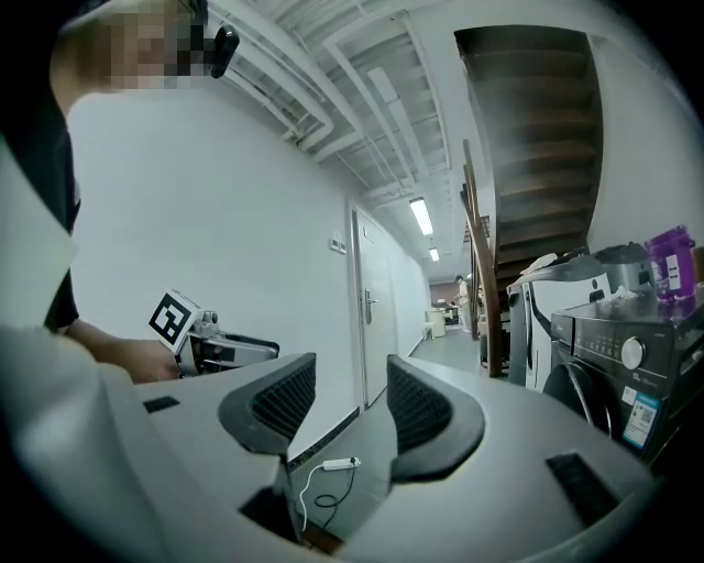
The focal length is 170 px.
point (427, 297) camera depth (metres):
4.44
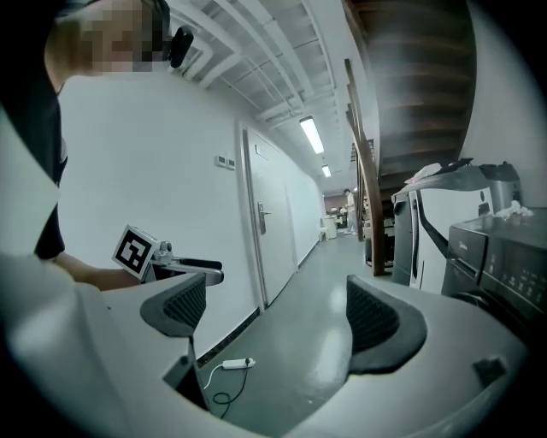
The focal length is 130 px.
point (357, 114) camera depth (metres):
1.12
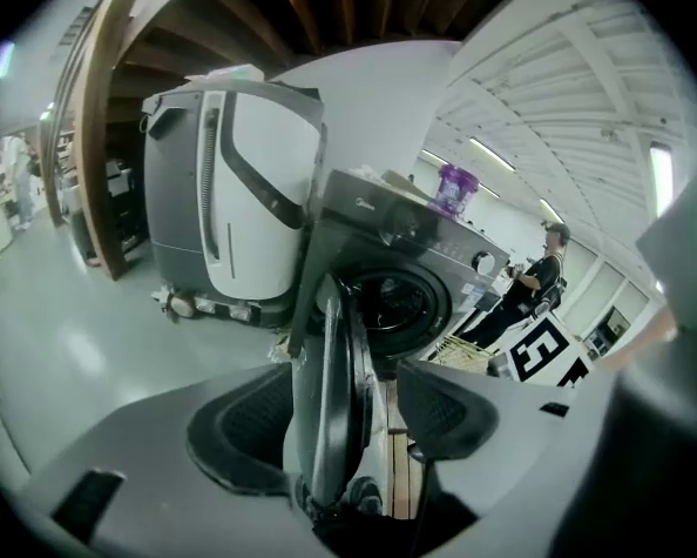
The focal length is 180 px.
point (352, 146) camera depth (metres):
1.35
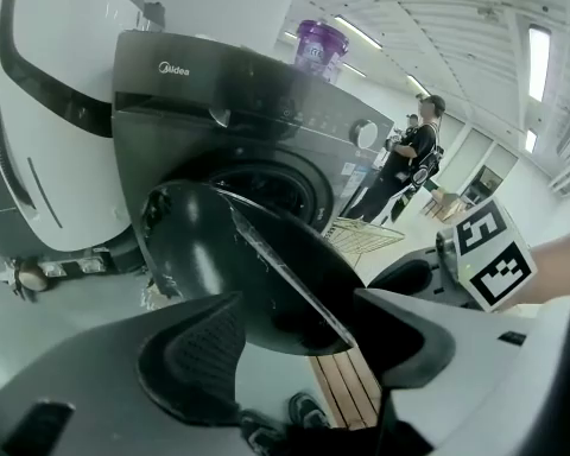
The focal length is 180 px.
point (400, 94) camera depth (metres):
3.84
